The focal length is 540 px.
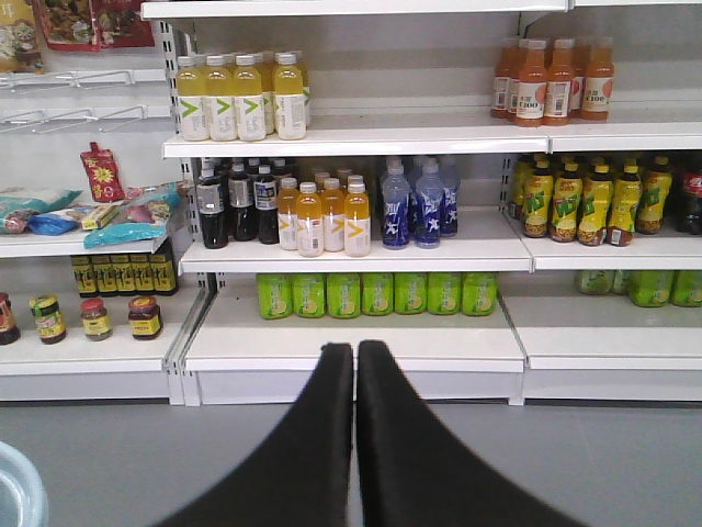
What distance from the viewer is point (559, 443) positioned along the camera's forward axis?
136.1 centimetres

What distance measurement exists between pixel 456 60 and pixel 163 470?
129.3 centimetres

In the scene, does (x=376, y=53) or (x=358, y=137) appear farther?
(x=376, y=53)

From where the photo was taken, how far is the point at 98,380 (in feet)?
4.831

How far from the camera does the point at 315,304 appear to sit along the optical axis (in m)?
1.568

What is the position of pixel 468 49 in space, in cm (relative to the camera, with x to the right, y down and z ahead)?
(32.6, -53.2, 147.7)

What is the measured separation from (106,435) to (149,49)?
103.5cm

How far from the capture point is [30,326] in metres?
1.607

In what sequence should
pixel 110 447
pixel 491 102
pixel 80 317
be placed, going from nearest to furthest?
pixel 110 447 < pixel 491 102 < pixel 80 317

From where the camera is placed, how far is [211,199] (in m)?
1.408

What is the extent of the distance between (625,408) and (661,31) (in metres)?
1.006

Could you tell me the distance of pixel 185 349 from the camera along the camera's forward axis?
4.959 feet

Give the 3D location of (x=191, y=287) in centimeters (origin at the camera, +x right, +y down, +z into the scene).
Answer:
(-51.0, 13.3, 176.7)

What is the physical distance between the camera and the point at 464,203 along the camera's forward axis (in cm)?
166.6

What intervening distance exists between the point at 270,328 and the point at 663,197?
1110 millimetres

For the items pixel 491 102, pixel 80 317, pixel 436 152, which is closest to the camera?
pixel 436 152

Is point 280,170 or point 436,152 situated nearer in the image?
point 436,152

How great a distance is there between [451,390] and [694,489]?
57.8 cm

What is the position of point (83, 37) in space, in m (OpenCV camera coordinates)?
(-0.710, -0.561, 1.473)

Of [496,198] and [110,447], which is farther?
[496,198]

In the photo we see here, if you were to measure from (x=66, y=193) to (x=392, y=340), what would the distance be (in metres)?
1.042

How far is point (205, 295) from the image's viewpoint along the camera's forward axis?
5.675 feet

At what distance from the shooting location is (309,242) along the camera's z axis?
1.377 m
